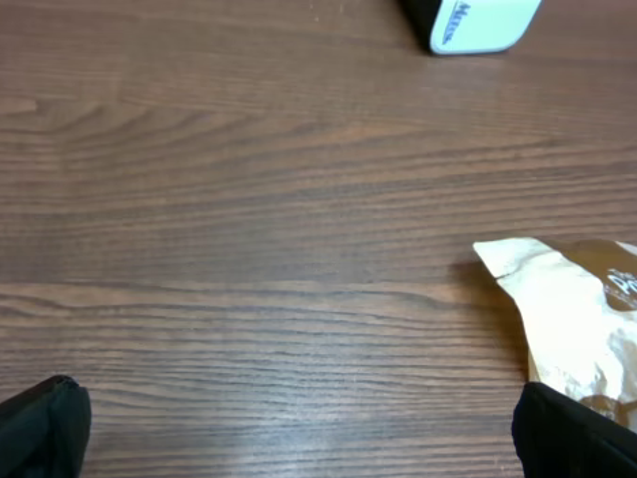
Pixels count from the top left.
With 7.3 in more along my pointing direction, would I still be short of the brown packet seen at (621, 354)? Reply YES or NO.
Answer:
NO
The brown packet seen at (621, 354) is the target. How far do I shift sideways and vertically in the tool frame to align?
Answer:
It's 15.8 cm right and 6.9 cm down.
